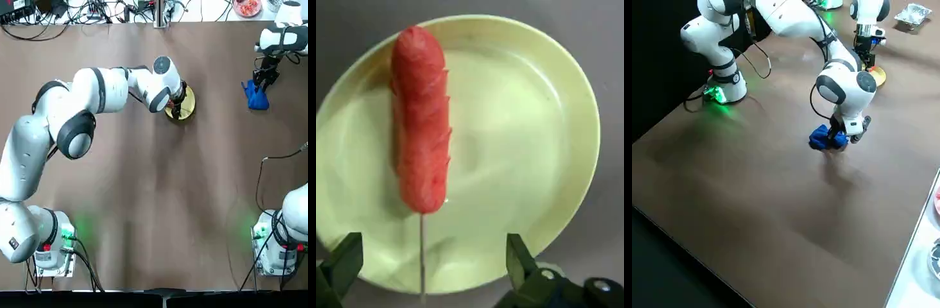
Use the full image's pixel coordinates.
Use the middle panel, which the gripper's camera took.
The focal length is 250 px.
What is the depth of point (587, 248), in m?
0.249
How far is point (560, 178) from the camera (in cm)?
18.6
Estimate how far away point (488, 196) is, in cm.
18.0
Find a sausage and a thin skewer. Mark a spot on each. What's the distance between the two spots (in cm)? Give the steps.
Sausage: pixel (420, 122), depth ≈ 12.8 cm
Thin skewer: pixel (423, 256), depth ≈ 17.9 cm
Offset in the image plane ≈ 8.9 cm
Depth offset = 17.9 - 12.8 = 5.1 cm
Distance = √(offset in the image plane² + depth offset²) = √(8.9² + 5.1²) = 10.3 cm
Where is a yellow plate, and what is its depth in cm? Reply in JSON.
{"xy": [512, 160], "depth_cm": 17.5}
